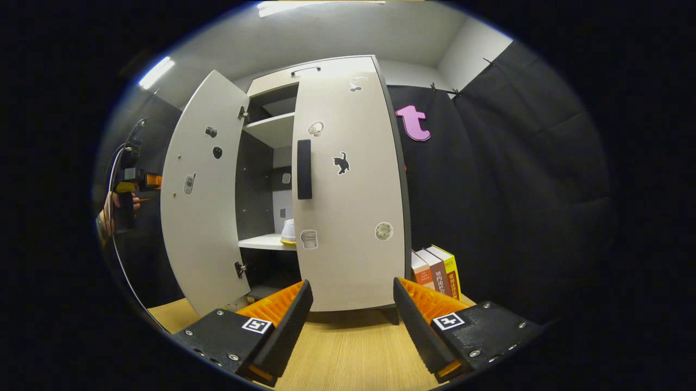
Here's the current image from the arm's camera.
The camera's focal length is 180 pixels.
Checking: how far is the surface at (455, 146) from my camera right now?
[1] 83.1 cm [2] 147.4 cm
[1] 83.1 cm
Work out whether the surface at (489, 199) or the surface at (402, 102) is the more distant one.
[1] the surface at (489, 199) [2] the surface at (402, 102)
[2] the surface at (402, 102)
Can you see whether the surface at (240, 226) or the surface at (313, 247) is farther from the camera?
[1] the surface at (313, 247) [2] the surface at (240, 226)
[2] the surface at (240, 226)
the depth at the surface at (261, 219)?
[1] 41.8 cm [2] 17.4 cm [3] 64.8 cm [4] 27.0 cm
[3] 64.8 cm
From the camera, how far is the surface at (389, 151)?
[1] 291.7 cm [2] 40.9 cm [3] 151.6 cm [4] 78.8 cm
[2] 40.9 cm
If you measured straight from the surface at (313, 247) to the surface at (489, 199) with a ruler, what would you get?
[1] 90.3 cm [2] 166.0 cm
[1] 90.3 cm
